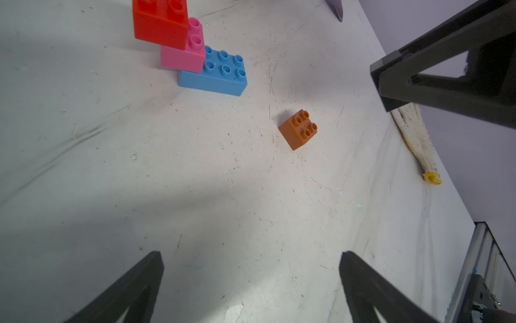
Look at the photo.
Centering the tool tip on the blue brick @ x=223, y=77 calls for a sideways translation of 2.8 centimetres to the left.
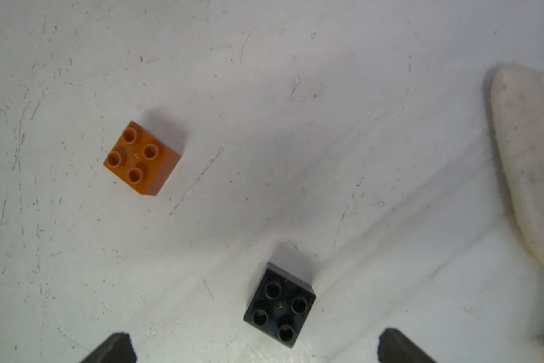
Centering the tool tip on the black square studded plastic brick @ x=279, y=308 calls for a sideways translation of 1.4 centimetres to the right.
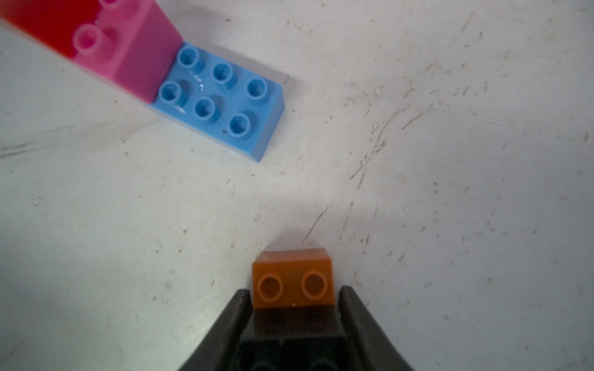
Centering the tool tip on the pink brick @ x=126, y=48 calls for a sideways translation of 5.7 centimetres to the left.
